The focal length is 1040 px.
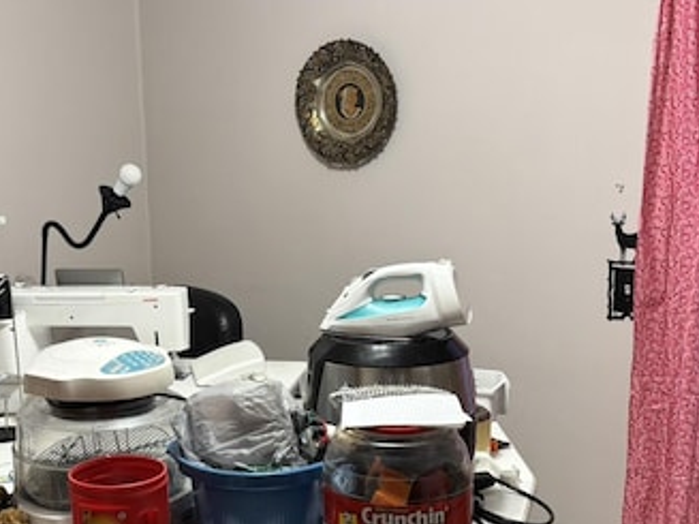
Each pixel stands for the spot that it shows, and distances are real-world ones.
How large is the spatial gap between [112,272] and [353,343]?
73cm

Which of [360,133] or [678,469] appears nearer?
[678,469]

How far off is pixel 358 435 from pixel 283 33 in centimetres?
218

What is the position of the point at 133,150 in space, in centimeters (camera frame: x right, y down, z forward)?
(-80, -41, 381)

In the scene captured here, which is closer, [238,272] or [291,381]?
[291,381]

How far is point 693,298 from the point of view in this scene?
8.81 feet

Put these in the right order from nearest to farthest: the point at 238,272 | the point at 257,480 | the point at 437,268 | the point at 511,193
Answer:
the point at 257,480 < the point at 437,268 < the point at 511,193 < the point at 238,272

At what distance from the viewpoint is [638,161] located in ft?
9.59

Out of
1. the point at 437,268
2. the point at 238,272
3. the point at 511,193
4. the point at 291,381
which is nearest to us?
the point at 437,268

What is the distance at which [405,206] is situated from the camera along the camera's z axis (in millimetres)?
3312

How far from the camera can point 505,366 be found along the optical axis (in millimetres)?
3187

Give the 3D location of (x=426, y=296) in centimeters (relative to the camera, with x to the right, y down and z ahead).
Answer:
(15, 7, 205)

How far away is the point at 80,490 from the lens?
5.06 feet

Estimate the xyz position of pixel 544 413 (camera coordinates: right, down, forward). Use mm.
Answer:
(573, 453, 3154)

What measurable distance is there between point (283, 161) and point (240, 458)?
197cm

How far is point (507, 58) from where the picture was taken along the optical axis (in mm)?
3085

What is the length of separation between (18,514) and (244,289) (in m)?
2.01

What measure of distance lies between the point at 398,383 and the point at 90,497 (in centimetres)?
68

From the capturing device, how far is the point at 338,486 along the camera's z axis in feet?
5.03

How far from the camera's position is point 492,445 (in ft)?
7.16

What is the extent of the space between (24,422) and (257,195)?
6.20 ft

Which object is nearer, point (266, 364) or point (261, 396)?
point (261, 396)

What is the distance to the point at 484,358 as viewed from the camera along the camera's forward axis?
10.6ft
